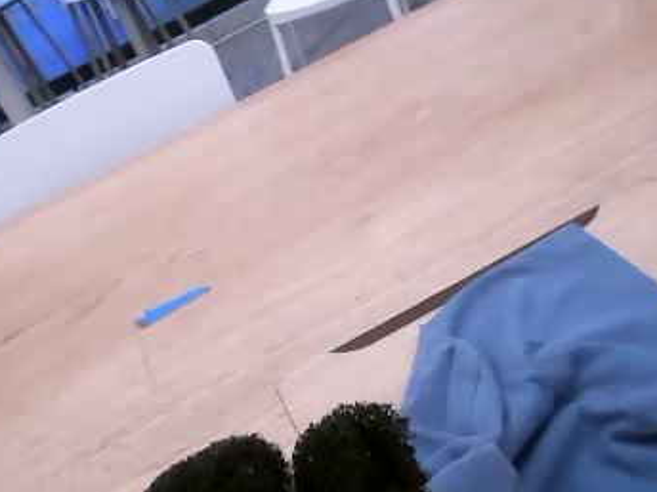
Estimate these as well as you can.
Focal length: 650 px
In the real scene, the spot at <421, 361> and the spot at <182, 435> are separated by 15.7 cm, point to point.
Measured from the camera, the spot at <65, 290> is 58.4 cm away.
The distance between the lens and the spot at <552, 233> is 43.8 cm.
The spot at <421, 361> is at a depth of 38.9 cm.
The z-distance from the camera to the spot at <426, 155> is 56.1 cm.
